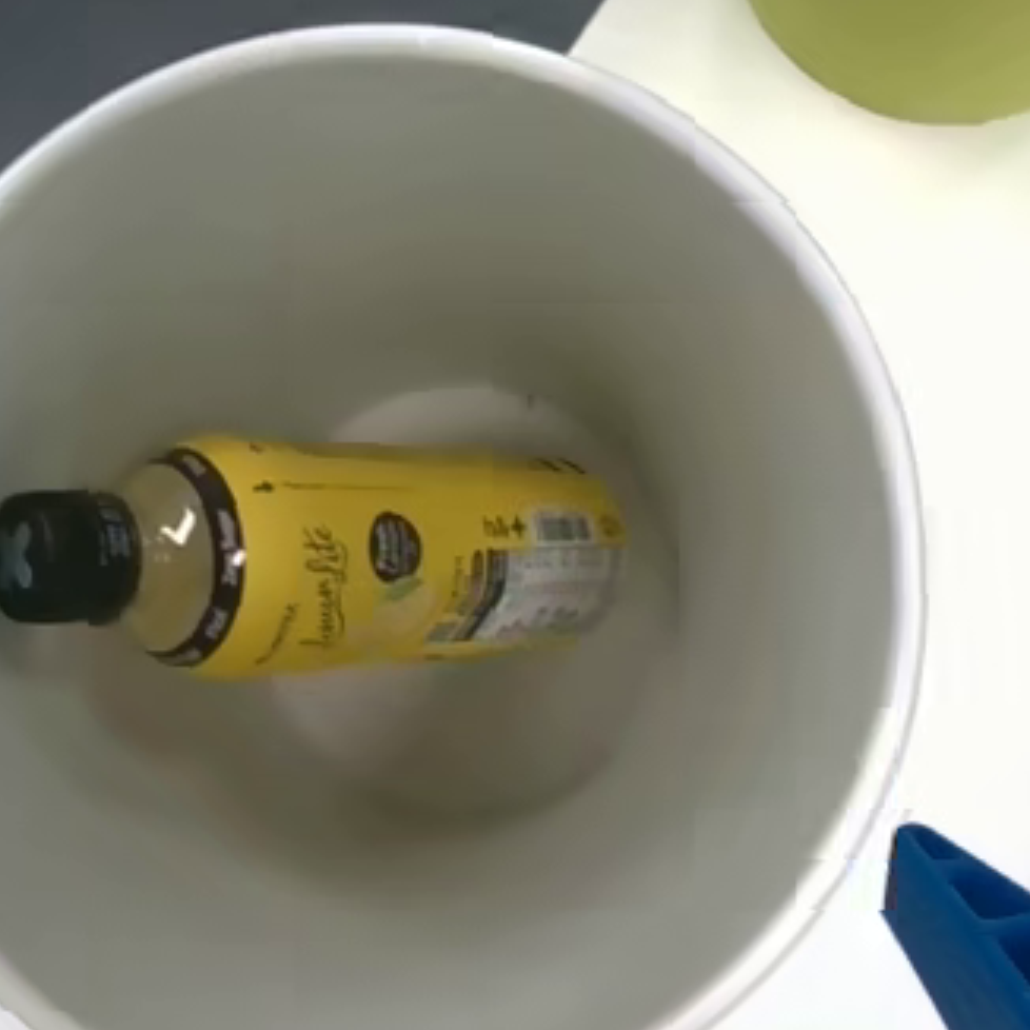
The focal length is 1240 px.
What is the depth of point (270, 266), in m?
0.33
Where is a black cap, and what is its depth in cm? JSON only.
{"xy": [33, 557], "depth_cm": 26.3}
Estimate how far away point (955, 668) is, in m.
0.43
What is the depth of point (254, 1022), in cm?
25.0
